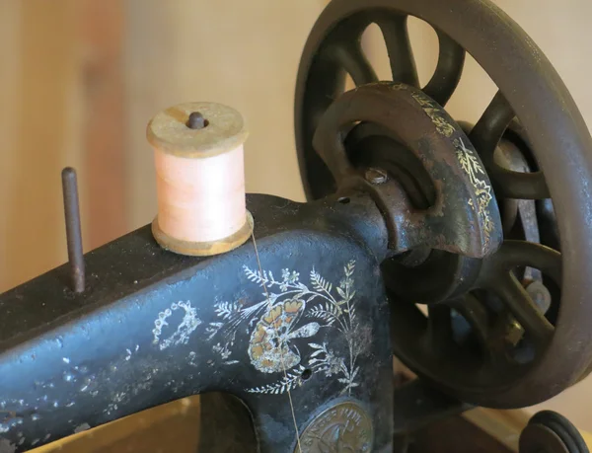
The pink thread on spool measures 1 inch across.
Measured along its longest side, the curved metal bracket is about 3 inches.
The curved metal bracket appears at a camera distance of 15 inches.
Seen from the camera, the pink thread on spool lies at a depth of 14 inches.
From the curved metal bracket at (437, 155) to the pink thread on spool at (199, 178) it is 3 inches.
